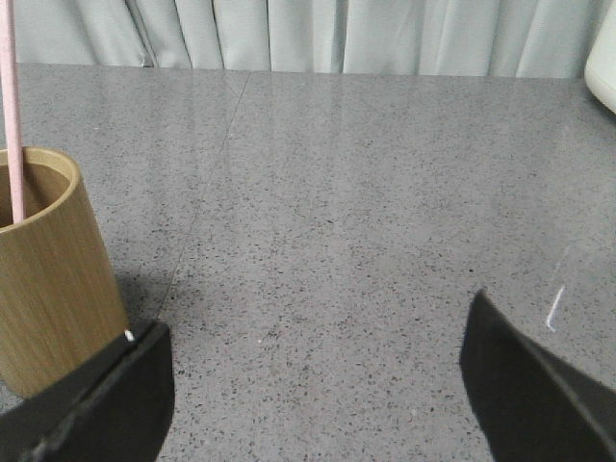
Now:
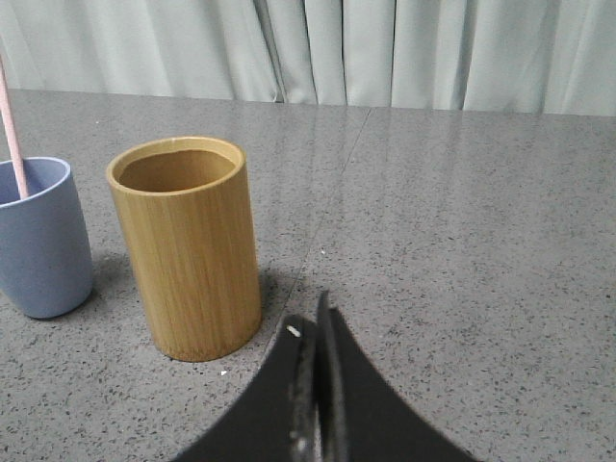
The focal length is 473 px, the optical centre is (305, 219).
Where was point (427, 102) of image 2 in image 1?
[307, 65]
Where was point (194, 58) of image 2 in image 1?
[42, 17]
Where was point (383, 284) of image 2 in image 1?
[262, 280]
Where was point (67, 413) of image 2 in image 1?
out of view
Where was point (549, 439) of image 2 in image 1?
[416, 429]
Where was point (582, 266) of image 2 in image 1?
[449, 240]
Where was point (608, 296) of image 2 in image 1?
[471, 271]
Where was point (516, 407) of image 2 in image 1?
[387, 400]
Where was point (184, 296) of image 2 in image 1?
[24, 340]
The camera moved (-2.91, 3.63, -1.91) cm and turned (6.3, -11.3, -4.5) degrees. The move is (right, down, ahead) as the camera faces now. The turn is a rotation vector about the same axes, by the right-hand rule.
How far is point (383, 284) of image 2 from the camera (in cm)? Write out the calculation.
Match in image 1: (262, 280)
Lens distortion: small
Without the rotation = (262, 280) rotated by (-6.3, 11.3, 4.5) degrees = (349, 334)
Disparity in y = 334 - 284 = 50 px
Pixels from centre = 334 - 219 = 115 px
Depth = (focal length · move down - pixels from centre · move ahead) / disparity = (473 · 3.63 - 115 · (-1.91)) / 50 = (1716.99 - (-219.65)) / 50 = 1936.64 / 50 = 38.7 cm
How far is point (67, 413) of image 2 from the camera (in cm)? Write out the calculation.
Match in image 1: out of view, so can't triangulate
Depth by eye ≈ 29.1 cm
